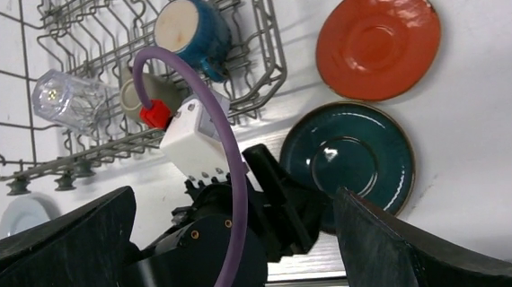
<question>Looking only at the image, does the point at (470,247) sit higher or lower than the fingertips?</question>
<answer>lower</answer>
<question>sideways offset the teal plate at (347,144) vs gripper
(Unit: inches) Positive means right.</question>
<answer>+4.4</answer>
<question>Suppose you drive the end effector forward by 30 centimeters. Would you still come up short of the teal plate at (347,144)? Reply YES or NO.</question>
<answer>NO</answer>
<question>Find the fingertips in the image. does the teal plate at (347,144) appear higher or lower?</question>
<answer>higher</answer>
